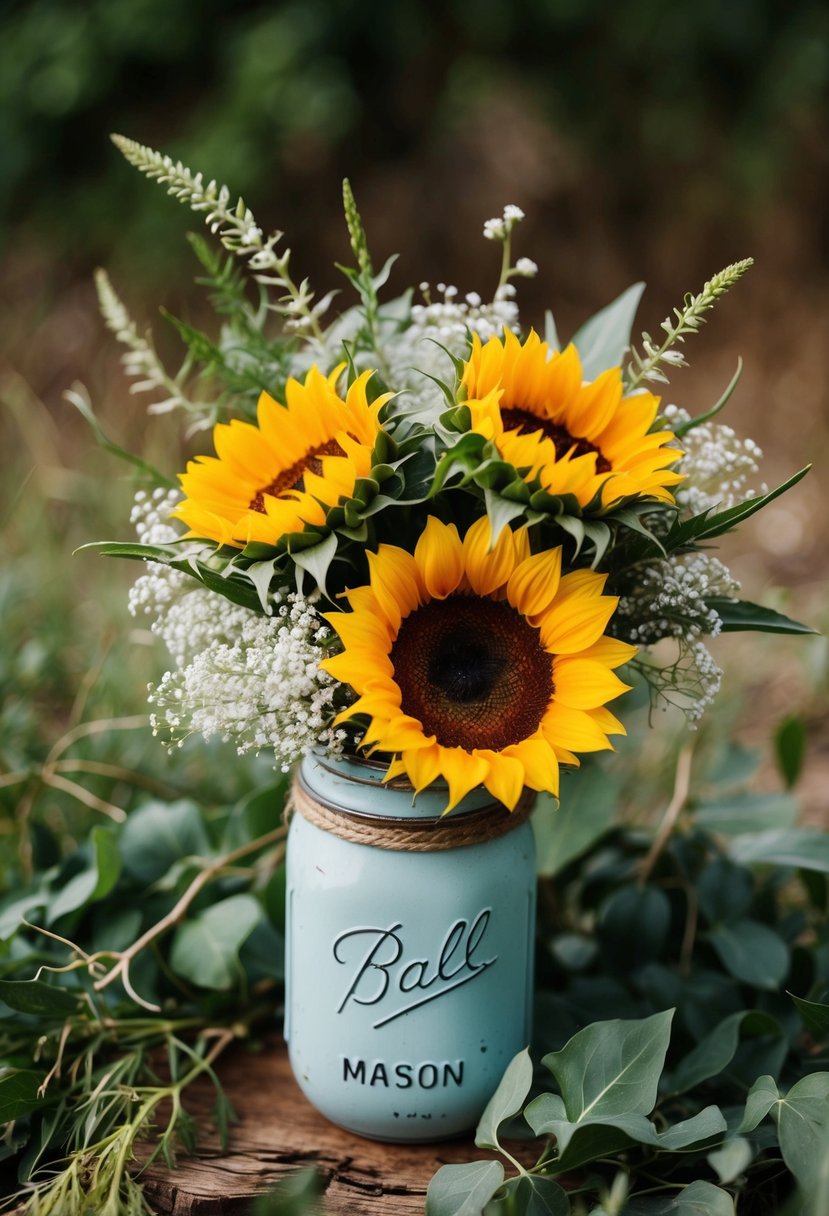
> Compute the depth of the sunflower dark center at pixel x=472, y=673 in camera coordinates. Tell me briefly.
From the lens, the sunflower dark center at pixel x=472, y=673 is about 61.9 cm away.
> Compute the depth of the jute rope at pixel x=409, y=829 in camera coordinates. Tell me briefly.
From the lens, the jute rope at pixel x=409, y=829 is about 63.2 cm away.
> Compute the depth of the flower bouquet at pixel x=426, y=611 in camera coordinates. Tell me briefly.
From the lens, the flower bouquet at pixel x=426, y=611 is about 62.3 cm away.
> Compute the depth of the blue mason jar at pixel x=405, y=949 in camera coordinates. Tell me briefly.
From the lens, the blue mason jar at pixel x=405, y=949 is about 64.2 cm away.
